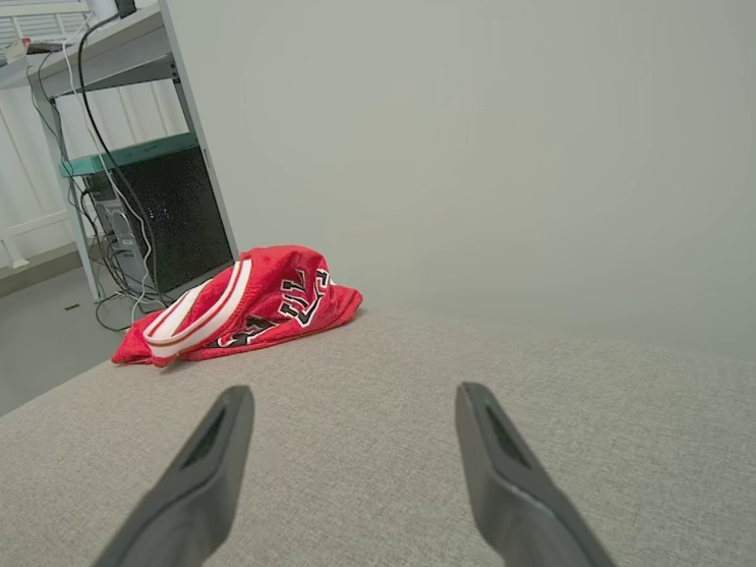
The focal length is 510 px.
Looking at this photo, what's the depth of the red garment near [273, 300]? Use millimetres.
477 mm
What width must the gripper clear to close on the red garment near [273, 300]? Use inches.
3.1 in
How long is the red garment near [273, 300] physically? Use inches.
8.4 in
